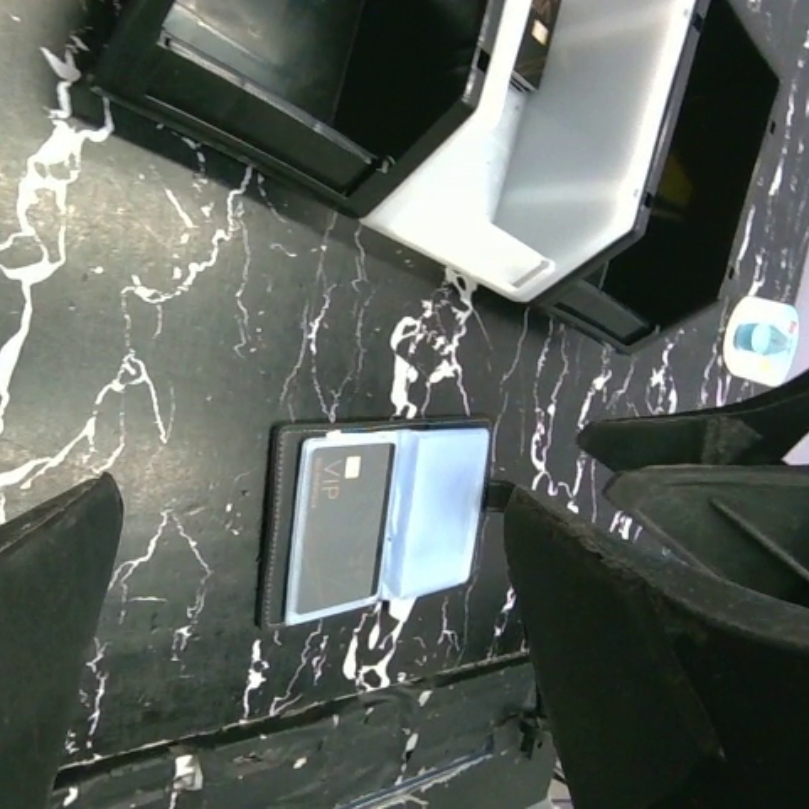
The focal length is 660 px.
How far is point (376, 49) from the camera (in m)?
0.280
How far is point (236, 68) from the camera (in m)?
0.260
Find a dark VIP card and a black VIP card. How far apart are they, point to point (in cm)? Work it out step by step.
Dark VIP card: at (341, 509), depth ≈ 32.9 cm
Black VIP card: at (533, 58), depth ≈ 35.5 cm
Gap across the image ≈ 26.2 cm
Depth gap = 35.5 − 32.9 = 2.6 cm
Total distance = √(gap across the image² + depth gap²) = √(26.2² + 2.6²) = 26.3 cm
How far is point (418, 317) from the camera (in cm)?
35.1
